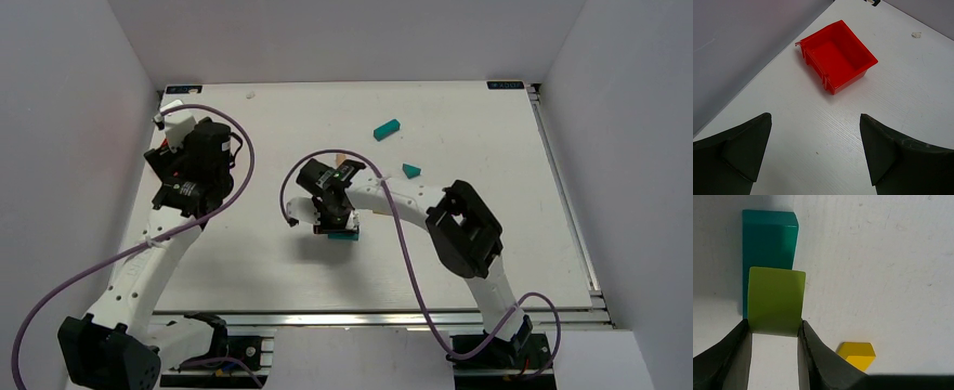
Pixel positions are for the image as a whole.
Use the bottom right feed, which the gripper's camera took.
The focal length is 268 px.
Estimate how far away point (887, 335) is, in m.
0.210
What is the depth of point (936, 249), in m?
0.153
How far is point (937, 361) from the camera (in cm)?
25.0
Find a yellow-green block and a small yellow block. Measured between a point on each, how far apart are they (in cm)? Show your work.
Yellow-green block: at (777, 297), depth ~ 12.0 cm
Small yellow block: at (856, 355), depth ~ 20.3 cm
Difference in the image plane ~ 7.3 cm
Depth difference = 20.3 - 12.0 = 8.3 cm
Total distance = sqrt(difference in the image plane**2 + depth difference**2) = sqrt(7.3**2 + 8.3**2) = 11.1 cm
